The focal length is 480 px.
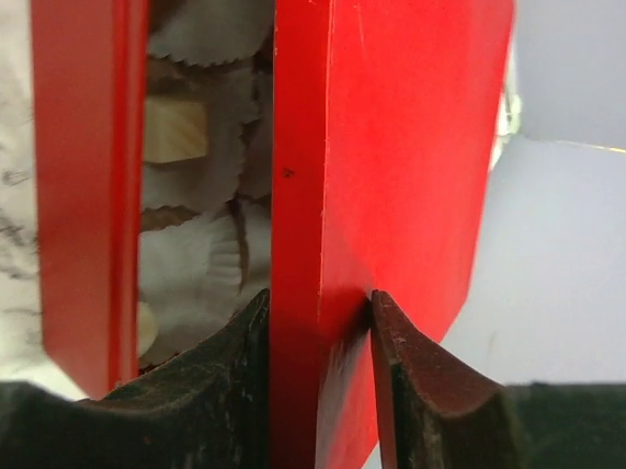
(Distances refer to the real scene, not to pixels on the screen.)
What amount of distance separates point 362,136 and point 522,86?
478 millimetres

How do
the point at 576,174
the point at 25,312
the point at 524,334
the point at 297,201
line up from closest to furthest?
the point at 297,201 → the point at 25,312 → the point at 524,334 → the point at 576,174

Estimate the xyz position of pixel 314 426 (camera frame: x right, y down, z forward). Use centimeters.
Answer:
(0.0, 4.5, 11.0)

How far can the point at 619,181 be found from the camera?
0.494 metres

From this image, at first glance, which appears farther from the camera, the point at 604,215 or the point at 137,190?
the point at 604,215

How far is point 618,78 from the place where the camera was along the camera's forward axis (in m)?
0.437

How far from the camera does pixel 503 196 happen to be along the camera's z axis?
21.42 inches

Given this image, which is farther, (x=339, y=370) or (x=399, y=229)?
(x=399, y=229)

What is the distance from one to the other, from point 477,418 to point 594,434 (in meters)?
0.011

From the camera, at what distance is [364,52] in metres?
0.106

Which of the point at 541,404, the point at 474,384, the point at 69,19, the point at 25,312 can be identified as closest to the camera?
the point at 541,404

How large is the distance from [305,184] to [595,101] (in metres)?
0.494

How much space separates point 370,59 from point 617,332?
42.3 centimetres

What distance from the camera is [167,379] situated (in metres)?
0.080

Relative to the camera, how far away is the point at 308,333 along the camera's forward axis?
104 mm

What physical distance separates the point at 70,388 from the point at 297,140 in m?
0.179

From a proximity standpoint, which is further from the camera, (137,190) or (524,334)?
(524,334)

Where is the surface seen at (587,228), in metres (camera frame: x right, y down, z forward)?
(0.289, -0.006, 0.481)

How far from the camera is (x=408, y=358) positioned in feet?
0.288

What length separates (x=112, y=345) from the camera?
0.152 meters

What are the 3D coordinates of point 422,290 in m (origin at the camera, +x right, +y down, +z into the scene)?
(0.047, 0.024, 0.199)

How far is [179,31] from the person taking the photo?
0.659ft

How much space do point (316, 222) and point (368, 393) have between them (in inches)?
2.89
